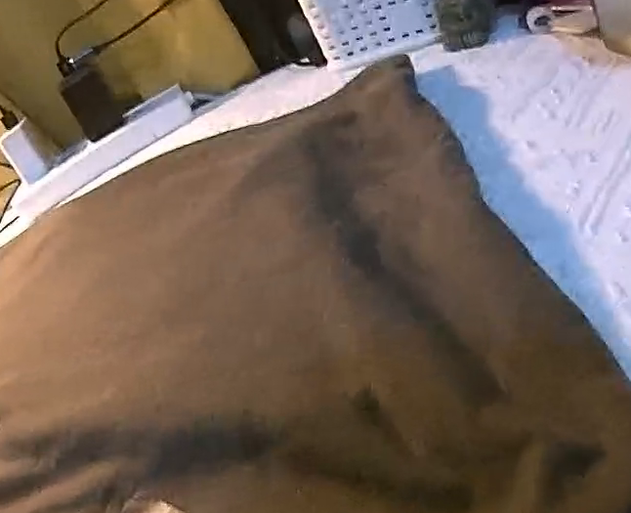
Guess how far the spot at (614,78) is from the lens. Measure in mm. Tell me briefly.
Depth: 278 mm.
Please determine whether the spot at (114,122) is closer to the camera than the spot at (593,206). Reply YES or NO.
NO
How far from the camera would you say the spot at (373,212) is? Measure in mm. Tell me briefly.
Around 235 mm.
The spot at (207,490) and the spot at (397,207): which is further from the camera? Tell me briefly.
The spot at (397,207) lies farther out.
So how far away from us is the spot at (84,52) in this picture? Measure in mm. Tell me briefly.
Approximately 506 mm.
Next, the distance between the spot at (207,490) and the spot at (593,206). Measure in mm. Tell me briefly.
Close to 160 mm.
